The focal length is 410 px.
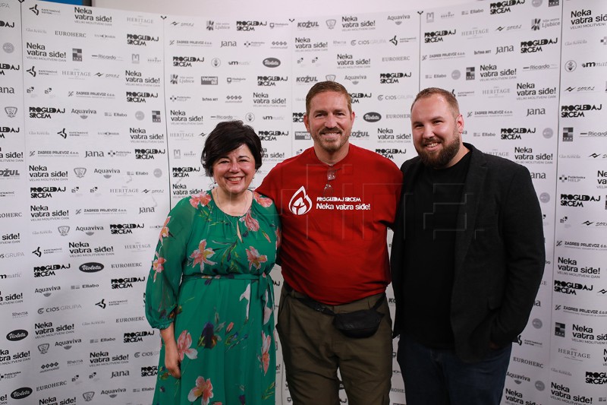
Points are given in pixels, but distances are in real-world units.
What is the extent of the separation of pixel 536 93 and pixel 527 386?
1.78m

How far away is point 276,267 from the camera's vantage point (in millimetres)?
2844

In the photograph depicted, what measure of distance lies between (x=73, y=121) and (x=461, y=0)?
268cm

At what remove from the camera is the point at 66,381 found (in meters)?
2.58

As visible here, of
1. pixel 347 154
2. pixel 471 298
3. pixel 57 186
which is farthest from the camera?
pixel 57 186

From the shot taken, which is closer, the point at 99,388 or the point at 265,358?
the point at 265,358

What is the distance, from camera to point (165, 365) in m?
1.65

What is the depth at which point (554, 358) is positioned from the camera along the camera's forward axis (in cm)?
244

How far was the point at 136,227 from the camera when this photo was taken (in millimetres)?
2658

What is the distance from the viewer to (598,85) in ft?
7.45

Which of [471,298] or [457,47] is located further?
[457,47]

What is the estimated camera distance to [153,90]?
2.65m

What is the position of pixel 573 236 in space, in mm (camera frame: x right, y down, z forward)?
(1560, 197, 2365)

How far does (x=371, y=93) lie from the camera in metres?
2.72

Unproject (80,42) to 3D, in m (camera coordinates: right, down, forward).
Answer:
(-1.36, -0.97, 2.49)

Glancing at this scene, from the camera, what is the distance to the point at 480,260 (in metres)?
1.60

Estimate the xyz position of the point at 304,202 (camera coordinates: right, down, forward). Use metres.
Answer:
(0.01, 0.00, 1.85)

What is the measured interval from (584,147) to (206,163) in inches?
82.2

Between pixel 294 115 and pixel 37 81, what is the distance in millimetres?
1560

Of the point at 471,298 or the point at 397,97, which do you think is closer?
the point at 471,298

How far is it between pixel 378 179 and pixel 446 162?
1.05ft

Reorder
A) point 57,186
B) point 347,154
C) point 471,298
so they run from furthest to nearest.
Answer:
point 57,186 → point 347,154 → point 471,298

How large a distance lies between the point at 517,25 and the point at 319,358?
2.21 meters
